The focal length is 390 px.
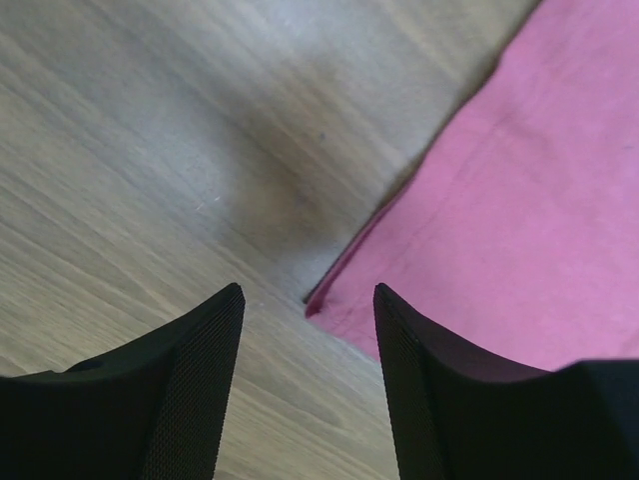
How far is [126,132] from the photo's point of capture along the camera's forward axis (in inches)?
5.94

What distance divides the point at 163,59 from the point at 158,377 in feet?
0.393

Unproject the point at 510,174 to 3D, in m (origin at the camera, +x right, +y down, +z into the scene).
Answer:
(0.080, -0.030, 0.166)

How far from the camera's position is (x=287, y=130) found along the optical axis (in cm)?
15.4

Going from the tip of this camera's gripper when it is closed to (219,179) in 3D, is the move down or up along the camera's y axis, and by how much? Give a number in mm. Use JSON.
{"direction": "up", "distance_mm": 43}

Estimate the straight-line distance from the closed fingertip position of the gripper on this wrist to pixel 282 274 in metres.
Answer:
0.031

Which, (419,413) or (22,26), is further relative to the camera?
(22,26)

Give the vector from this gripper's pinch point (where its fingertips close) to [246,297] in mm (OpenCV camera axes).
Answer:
(-29, 8, 31)

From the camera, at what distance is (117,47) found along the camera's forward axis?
14.0 cm

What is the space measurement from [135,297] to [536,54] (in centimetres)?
19.6

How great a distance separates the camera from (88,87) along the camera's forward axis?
0.473 ft

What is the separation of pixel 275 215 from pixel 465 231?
0.085 metres

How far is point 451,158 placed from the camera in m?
0.162

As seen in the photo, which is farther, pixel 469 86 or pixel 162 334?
pixel 469 86

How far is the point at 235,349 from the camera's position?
12.7 cm

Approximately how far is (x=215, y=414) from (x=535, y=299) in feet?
0.523

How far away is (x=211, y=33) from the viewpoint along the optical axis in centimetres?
14.0

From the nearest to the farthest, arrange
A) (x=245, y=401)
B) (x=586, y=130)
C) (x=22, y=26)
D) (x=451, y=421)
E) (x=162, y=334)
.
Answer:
(x=451, y=421), (x=162, y=334), (x=22, y=26), (x=586, y=130), (x=245, y=401)

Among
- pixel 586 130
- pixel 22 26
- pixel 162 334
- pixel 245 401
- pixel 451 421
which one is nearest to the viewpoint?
pixel 451 421

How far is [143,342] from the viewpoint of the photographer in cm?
9.0

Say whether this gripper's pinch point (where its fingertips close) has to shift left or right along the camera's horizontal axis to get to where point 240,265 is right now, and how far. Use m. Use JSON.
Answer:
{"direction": "left", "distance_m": 0.031}

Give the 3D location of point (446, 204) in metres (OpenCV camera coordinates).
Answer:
(0.054, -0.018, 0.169)

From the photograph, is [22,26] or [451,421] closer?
[451,421]

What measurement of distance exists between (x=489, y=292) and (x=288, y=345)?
10.1 centimetres

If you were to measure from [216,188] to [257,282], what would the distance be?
46mm

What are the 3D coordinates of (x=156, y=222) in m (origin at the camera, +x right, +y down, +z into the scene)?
(-0.070, -0.010, 0.165)

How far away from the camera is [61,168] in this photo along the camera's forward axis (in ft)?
0.507
